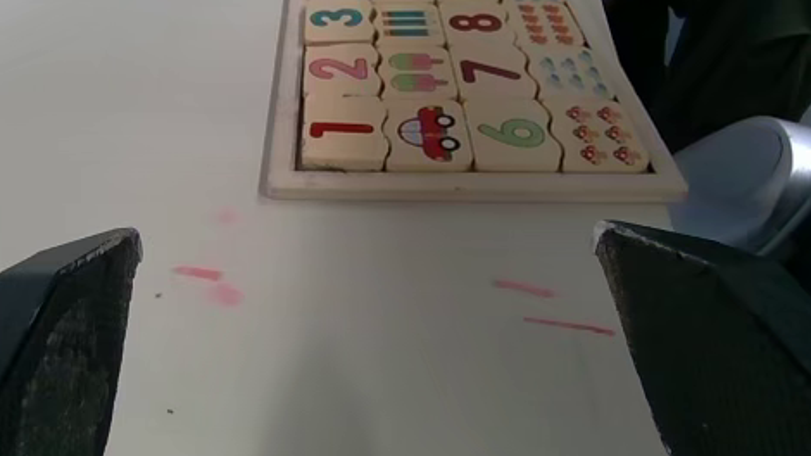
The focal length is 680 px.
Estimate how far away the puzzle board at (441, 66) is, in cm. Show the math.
Physical span ≈ 13.1 cm
Edge pixels: (276, 66), (618, 66)
Apparent span = 618 - 276 = 342 px
Depth = focal length · physical span / apparent span = 680 · 13.1 / 342 = 26.0 cm
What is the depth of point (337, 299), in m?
0.181
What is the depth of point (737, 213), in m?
0.390
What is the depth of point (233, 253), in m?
0.194
